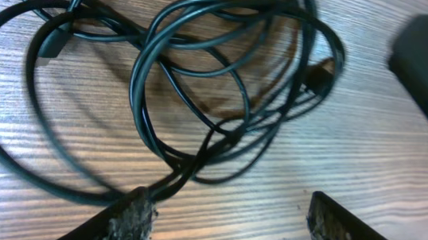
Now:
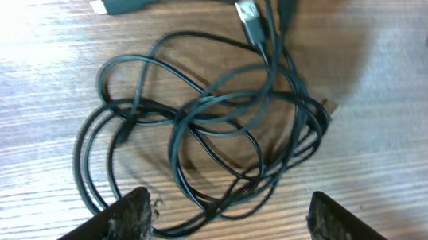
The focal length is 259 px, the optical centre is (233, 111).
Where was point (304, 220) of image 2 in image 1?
[245, 198]
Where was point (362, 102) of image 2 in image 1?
[340, 84]
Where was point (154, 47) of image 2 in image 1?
out of view
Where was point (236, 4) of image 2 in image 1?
out of view
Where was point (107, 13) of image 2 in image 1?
out of view
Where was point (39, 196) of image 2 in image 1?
out of view
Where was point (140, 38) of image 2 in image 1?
out of view
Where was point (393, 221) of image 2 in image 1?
hidden
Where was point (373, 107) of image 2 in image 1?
[348, 93]
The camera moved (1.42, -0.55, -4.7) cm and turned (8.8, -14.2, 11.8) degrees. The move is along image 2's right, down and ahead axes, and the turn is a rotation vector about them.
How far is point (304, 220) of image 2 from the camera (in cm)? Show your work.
Match in image 1: (245, 198)
Lens distortion: small
With the camera's turn undone = (245, 198) rotated by (-8.8, 14.2, -11.8) degrees = (339, 239)
Shift in x = 339 - 304 = 35 px
Pixels from centre = 339 - 233 = 106 px
Depth = (focal length · move right - pixels from centre · move ahead) / shift = (259 · 1.42 - 106 · (-4.7)) / 35 = (367.78 - (-498.2)) / 35 = 865.98 / 35 = 24.7 cm
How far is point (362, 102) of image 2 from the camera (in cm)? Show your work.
Match in image 1: (340, 84)
Lens distortion: small
With the camera's turn undone = (340, 84) rotated by (-8.8, 14.2, -11.8) degrees = (418, 91)
Shift in x = 418 - 362 = 56 px
Pixels from centre = 418 - 233 = 185 px
Depth = (focal length · move right - pixels from centre · move ahead) / shift = (259 · 1.42 - 185 · (-4.7)) / 56 = (367.78 - (-869.5)) / 56 = 1237.28 / 56 = 22.1 cm
